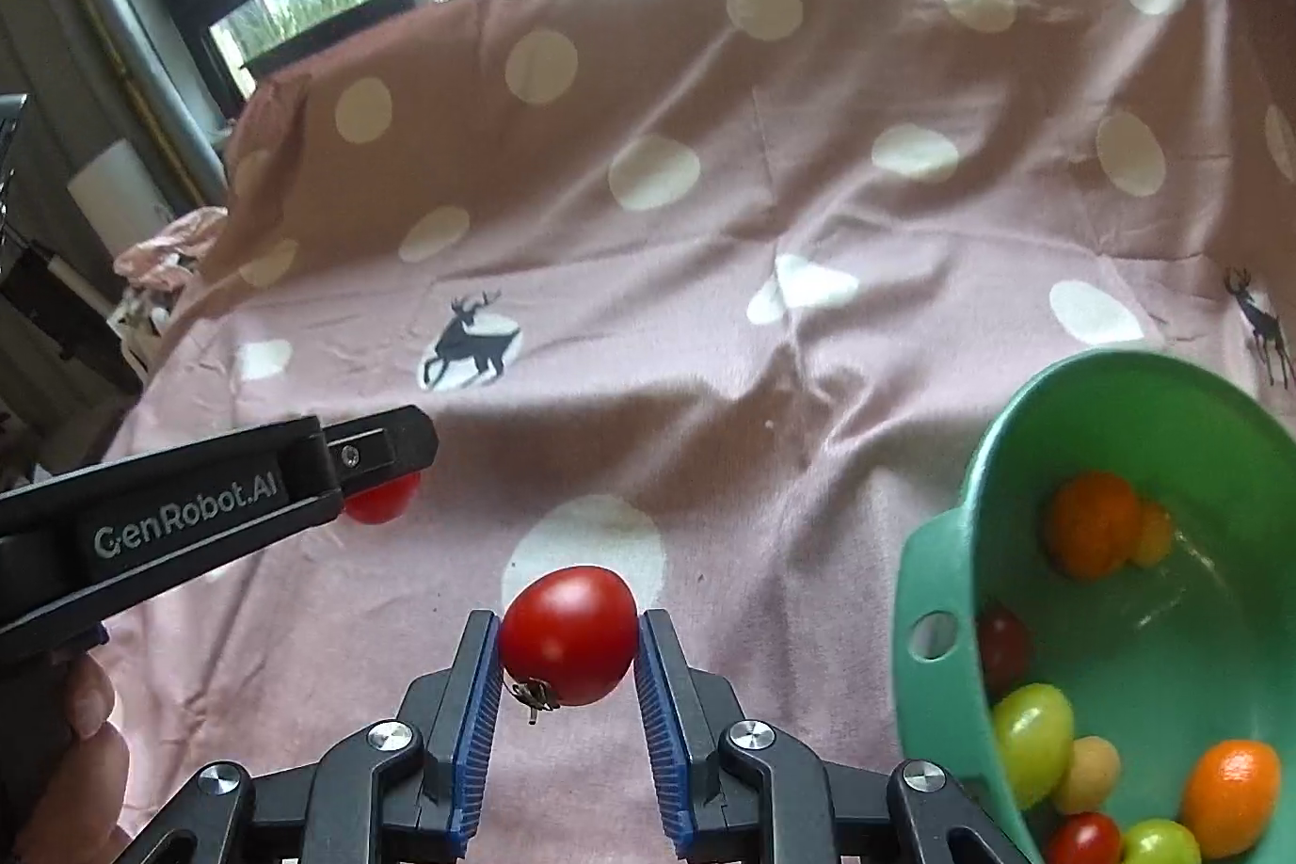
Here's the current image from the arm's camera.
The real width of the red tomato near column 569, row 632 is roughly 2.8 centimetres.
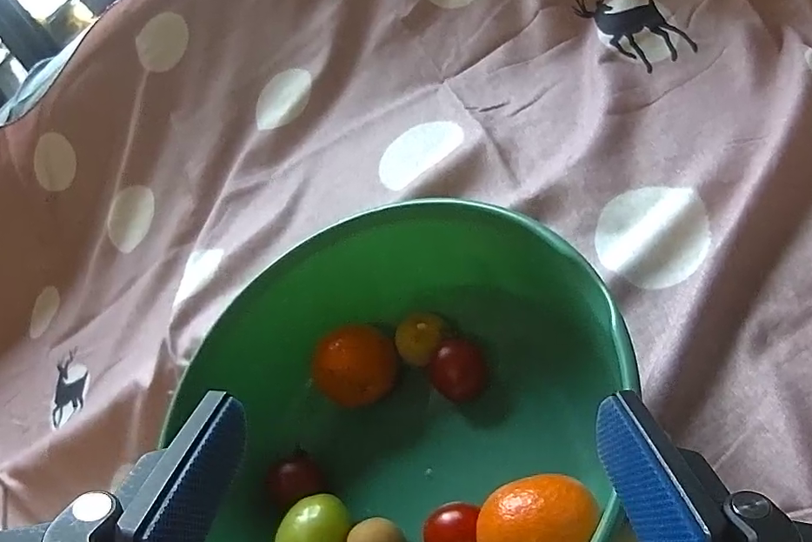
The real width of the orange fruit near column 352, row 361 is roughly 4.3 centimetres.
